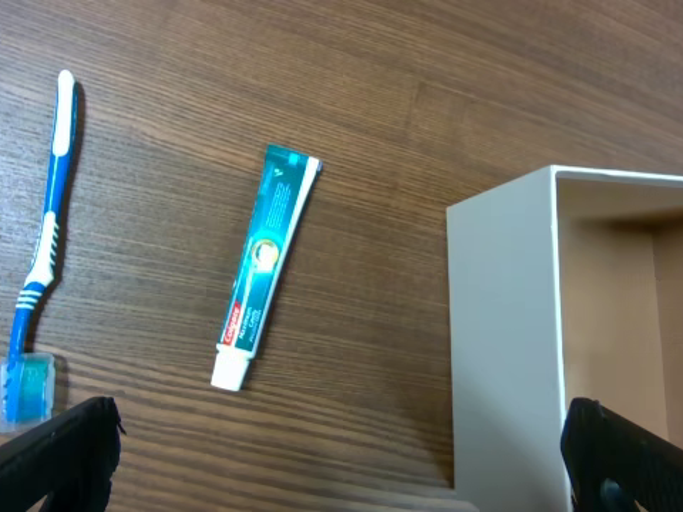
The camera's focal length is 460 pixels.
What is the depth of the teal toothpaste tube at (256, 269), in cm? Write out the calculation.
True span ≈ 14.1 cm
Edge pixels: (218, 385), (295, 153)
Span in pixels = √((295 − 218)² + (385 − 153)²) = 244 px
Distance = focal length × true span ÷ span in pixels = 460 × 14.1 ÷ 244 = 26.6 cm
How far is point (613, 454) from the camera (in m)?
0.078
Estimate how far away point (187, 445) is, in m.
0.252
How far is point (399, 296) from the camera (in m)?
0.296
